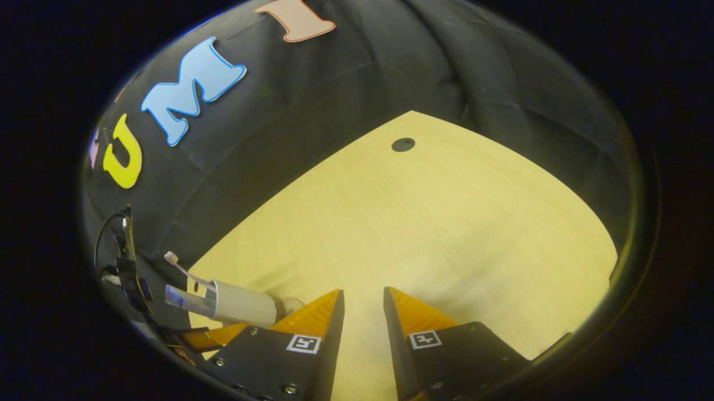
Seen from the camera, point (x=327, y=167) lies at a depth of 502 mm.
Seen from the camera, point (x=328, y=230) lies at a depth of 341 mm.
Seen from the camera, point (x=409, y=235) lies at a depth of 261 mm.
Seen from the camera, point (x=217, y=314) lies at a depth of 148 mm.
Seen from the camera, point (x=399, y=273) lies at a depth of 229 mm.
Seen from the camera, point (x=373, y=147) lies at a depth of 468 mm.
